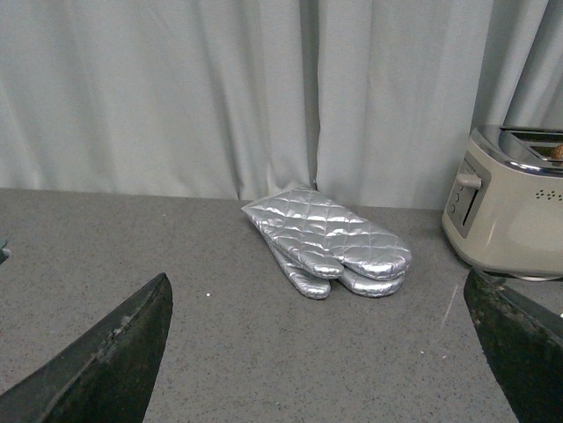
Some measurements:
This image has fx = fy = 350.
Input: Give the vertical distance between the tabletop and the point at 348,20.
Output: 323 mm
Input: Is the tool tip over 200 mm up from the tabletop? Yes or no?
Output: yes
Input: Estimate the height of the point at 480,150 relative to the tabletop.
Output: 177 mm
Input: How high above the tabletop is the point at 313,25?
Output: 313 mm
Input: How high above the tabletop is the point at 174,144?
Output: 110 mm
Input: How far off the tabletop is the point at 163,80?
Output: 223 mm
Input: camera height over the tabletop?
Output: 358 mm
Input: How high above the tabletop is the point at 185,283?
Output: 0 mm
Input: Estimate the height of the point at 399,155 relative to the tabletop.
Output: 110 mm
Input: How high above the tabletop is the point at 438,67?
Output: 264 mm
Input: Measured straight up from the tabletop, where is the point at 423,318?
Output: 0 mm
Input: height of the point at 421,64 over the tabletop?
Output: 265 mm
